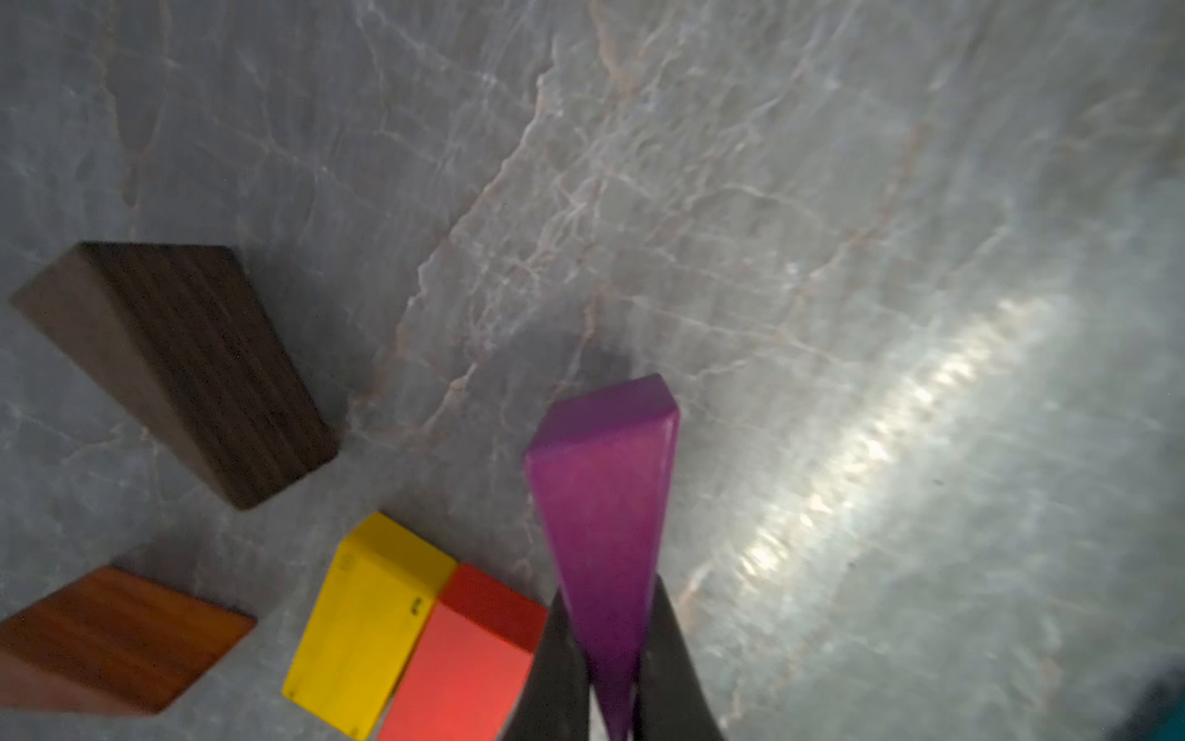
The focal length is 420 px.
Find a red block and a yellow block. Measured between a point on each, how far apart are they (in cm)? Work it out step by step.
Red block: at (458, 690), depth ~ 11.3 cm
Yellow block: at (389, 572), depth ~ 10.9 cm
Gap in the image plane ~ 3.6 cm
Depth gap = 11.3 - 10.9 = 0.4 cm
Straight-line distance = sqrt(gap in the image plane**2 + depth gap**2) = sqrt(3.6**2 + 0.4**2) = 3.6 cm
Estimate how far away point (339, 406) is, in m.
0.116
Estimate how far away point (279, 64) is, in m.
0.097
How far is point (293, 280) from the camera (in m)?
0.109
